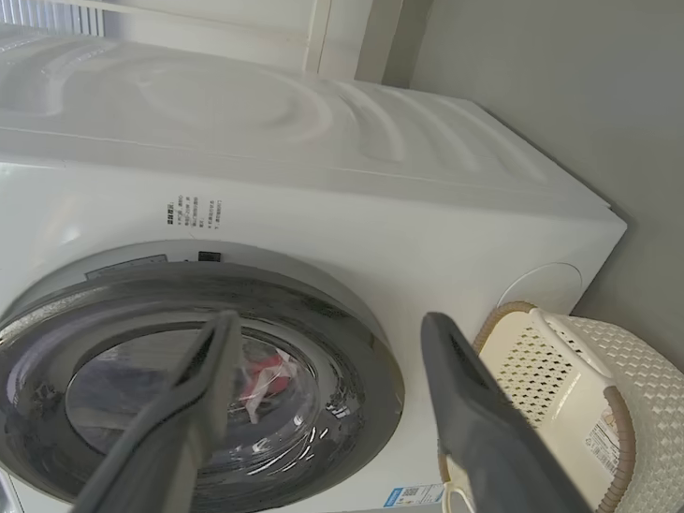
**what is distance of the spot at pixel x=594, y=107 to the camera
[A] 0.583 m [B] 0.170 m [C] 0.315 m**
[A] 0.583 m

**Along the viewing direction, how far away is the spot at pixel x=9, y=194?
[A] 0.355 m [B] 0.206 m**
[A] 0.355 m

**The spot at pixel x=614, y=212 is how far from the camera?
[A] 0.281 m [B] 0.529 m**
[B] 0.529 m

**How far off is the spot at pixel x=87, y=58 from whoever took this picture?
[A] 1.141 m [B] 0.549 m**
[B] 0.549 m

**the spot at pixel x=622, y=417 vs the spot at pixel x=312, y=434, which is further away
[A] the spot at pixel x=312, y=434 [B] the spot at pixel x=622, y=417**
[A] the spot at pixel x=312, y=434

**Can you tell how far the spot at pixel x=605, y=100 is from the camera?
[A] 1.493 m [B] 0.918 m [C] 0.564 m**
[C] 0.564 m

